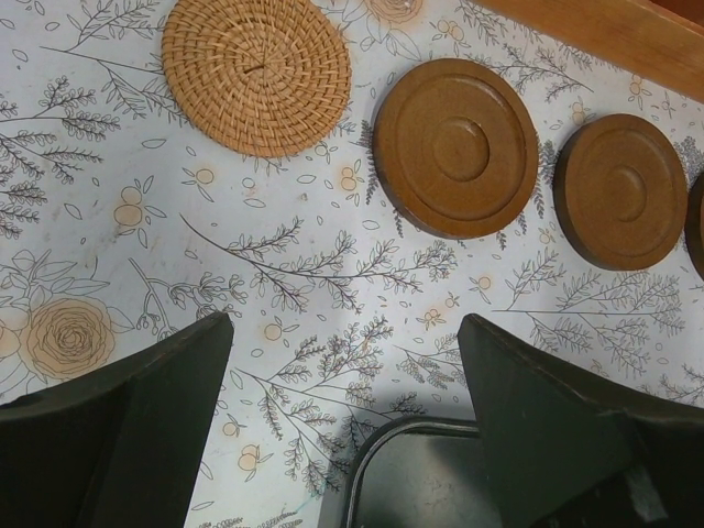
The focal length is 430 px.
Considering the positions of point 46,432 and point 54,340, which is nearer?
point 46,432

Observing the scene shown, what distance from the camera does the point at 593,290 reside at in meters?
0.295

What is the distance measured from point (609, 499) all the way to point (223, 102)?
0.735ft

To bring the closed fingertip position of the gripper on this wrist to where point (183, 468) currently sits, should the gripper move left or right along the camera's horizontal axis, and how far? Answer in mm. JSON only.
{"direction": "left", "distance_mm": 40}

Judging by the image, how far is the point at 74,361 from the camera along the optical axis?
20.2 cm

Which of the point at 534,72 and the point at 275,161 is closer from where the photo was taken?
the point at 275,161

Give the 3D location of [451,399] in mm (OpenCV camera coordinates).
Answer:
(59, 79, 260)

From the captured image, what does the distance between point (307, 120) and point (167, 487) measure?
189mm

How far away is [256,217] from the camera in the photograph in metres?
0.230

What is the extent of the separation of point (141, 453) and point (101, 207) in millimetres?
159

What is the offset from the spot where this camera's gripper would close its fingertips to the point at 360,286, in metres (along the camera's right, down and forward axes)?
(0.007, -0.009, 0.096)

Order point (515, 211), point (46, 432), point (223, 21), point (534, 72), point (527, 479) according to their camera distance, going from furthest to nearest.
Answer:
point (534, 72) > point (515, 211) > point (223, 21) > point (527, 479) > point (46, 432)

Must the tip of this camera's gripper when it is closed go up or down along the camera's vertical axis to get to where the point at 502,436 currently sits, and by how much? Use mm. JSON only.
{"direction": "down", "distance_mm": 25}

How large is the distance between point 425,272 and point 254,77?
5.69 inches

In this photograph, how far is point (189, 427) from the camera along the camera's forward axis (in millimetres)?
114

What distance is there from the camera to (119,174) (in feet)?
0.689

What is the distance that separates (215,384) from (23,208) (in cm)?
14.3

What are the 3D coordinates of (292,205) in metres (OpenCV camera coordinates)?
(-0.034, -0.036, 0.235)

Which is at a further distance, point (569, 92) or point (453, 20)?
point (569, 92)

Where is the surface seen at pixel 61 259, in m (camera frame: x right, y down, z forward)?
(-0.140, -0.005, 0.201)

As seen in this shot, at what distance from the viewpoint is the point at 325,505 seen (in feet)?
0.771

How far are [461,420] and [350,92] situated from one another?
0.649 ft

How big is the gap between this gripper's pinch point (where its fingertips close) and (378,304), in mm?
101

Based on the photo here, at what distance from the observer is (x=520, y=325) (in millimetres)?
277

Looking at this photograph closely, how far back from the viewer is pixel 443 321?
0.260 m

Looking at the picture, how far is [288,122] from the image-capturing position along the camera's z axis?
0.754ft

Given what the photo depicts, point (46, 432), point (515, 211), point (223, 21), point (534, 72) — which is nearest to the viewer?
point (46, 432)
